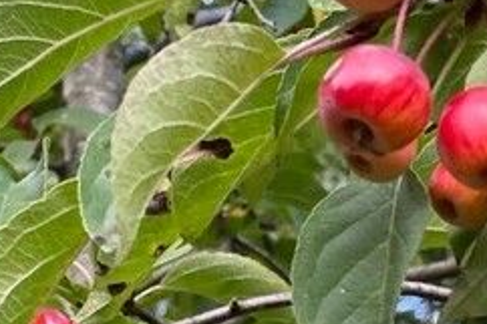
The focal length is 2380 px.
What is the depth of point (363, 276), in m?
0.518
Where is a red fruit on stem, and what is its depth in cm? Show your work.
Position in the image: (375, 101)
Endpoints: (320, 115), (429, 85)
Size in the image = √((429 − 320)² + (115 − 85)²) = 113 px
True size ≈ 2.1 cm
Distance = focal length × true size / size in the image = 2380 × 2.1 / 113 = 44.2 cm
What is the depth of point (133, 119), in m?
0.459
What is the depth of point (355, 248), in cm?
52.1
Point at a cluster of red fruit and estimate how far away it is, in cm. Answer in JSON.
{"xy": [393, 79], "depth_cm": 44.9}
